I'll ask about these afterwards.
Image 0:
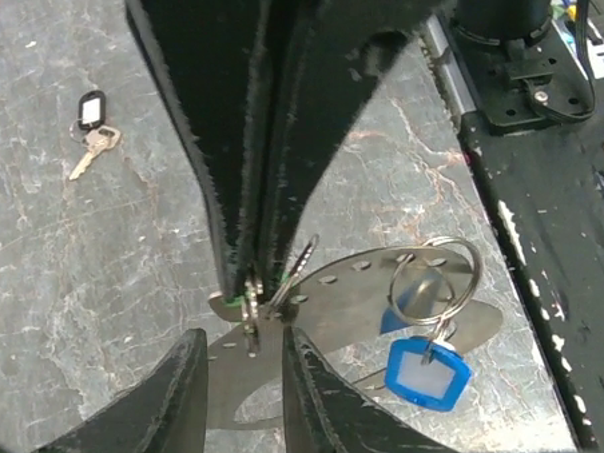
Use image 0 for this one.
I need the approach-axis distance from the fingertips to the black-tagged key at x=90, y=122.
29.3 cm

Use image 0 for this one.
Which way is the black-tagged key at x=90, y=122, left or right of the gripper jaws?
left

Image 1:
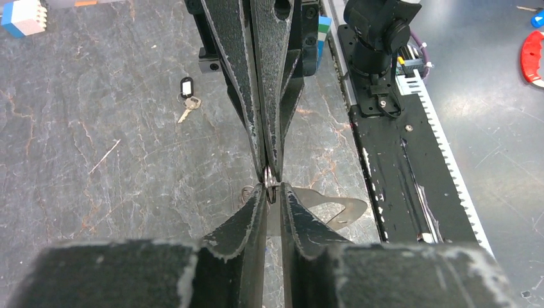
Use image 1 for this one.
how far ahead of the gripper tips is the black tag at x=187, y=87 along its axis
31.1 cm

